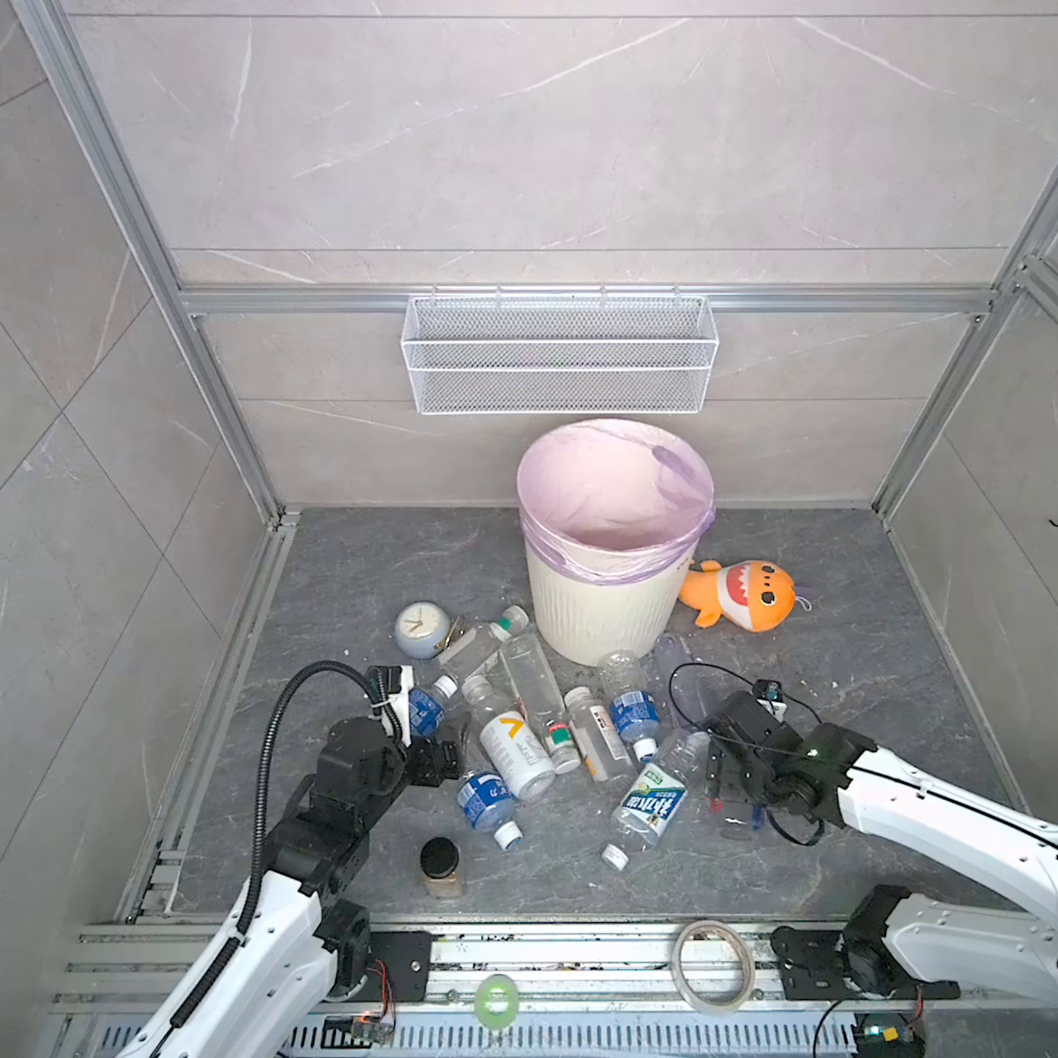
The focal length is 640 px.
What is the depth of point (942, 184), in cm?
83.5
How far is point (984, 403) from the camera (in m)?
1.004
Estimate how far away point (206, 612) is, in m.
1.046
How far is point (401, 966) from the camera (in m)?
0.747
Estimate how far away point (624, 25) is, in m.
0.698
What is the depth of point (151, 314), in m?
0.901
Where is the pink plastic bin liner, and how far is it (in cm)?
(604, 502), 102.9 cm
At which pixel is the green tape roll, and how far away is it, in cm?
(496, 998), 73.9 cm
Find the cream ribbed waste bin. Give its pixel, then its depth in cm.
(577, 617), 90.0 cm
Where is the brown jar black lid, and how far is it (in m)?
(438, 858), 0.741 m
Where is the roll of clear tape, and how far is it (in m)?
(704, 1008), 0.720 m
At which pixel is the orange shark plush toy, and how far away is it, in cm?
(754, 596), 99.5 cm
